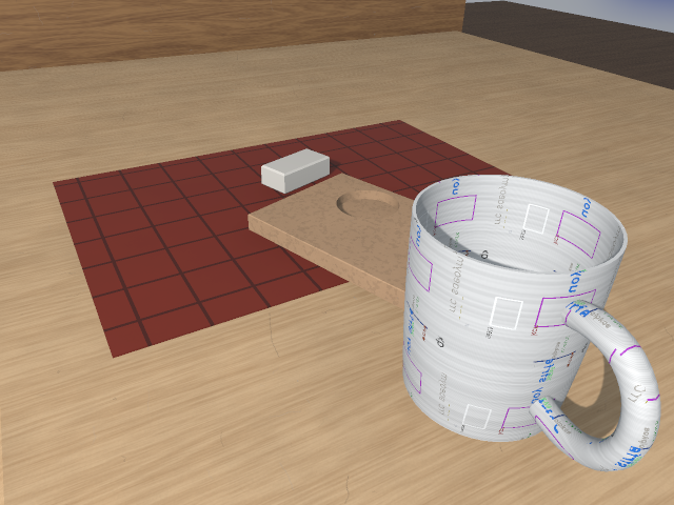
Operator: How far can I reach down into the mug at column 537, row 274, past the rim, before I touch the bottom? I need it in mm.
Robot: 78
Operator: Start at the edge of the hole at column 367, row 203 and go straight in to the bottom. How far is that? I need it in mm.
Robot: 7
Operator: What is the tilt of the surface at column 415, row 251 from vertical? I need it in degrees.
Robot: 0
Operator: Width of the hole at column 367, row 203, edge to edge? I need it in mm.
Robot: 41
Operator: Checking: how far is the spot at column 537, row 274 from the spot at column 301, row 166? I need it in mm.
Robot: 250
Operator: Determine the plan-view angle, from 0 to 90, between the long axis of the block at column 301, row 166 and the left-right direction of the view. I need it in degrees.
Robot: 49
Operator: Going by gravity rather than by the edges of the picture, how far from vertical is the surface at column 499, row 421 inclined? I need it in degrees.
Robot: 4
